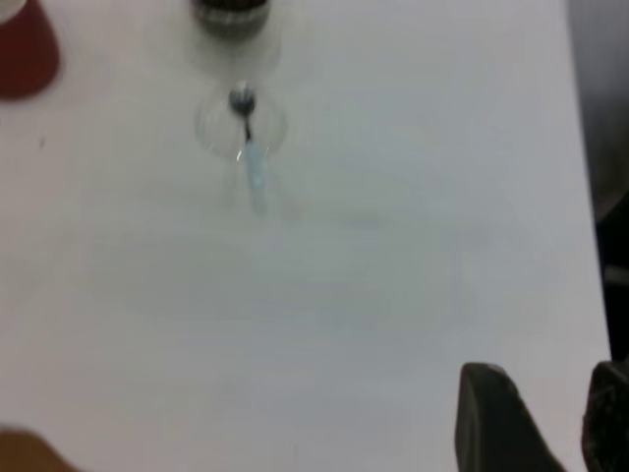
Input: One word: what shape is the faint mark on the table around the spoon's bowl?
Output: Ring
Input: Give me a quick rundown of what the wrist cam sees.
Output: A mostly empty white tabletop with a small spoon lying on it, dark at the bowl end and light blue on the handle. A red container and a dark-looking container are cut off at the top edge, and something tan pokes in at the bottom left. Black gripper fingers are at the bottom right, and the image is blurry.
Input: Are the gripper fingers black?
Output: Yes, they're black.
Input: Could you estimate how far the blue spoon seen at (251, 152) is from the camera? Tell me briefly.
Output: It's roughly 55.2 cm from the lens.
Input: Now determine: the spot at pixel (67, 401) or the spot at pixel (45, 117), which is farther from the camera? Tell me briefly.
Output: I think the spot at pixel (45, 117).
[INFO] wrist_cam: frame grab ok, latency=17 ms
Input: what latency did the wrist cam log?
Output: The wrist cam logged a latency of 17 ms.
